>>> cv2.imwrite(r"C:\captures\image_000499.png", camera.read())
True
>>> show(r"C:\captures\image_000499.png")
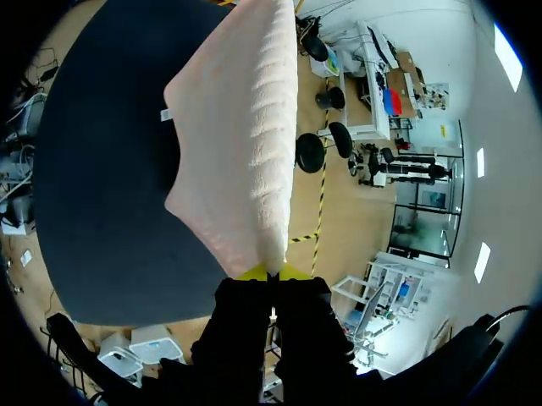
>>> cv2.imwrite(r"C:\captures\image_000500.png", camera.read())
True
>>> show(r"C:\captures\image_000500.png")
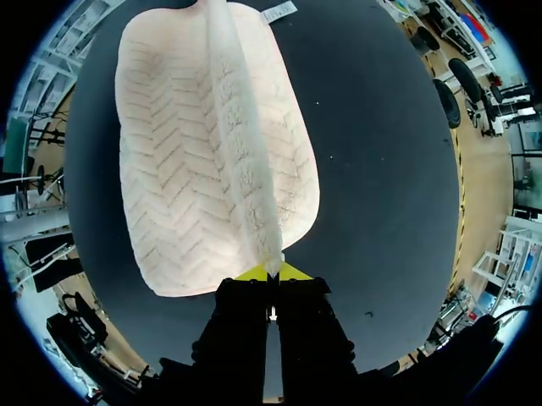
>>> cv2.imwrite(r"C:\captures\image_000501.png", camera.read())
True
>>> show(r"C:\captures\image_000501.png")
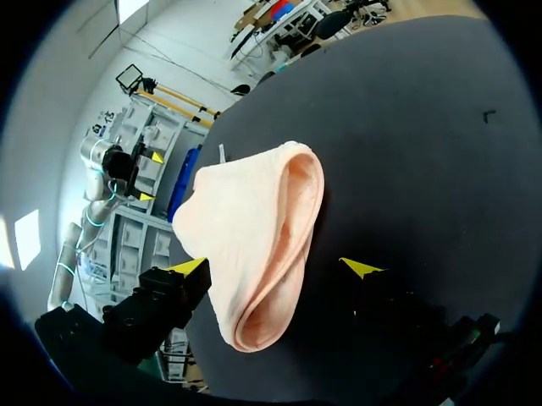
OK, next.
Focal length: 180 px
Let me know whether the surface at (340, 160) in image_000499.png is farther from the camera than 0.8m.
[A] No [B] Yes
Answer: B
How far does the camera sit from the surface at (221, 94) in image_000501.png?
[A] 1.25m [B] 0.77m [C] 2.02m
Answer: C
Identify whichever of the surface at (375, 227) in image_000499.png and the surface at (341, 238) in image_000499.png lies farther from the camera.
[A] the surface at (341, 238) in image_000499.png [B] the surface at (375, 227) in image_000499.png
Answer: B
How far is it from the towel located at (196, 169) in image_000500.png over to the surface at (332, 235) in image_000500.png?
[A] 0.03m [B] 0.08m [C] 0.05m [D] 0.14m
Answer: D
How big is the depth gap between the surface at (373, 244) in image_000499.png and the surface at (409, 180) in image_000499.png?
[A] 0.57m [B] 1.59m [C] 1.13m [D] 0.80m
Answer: C
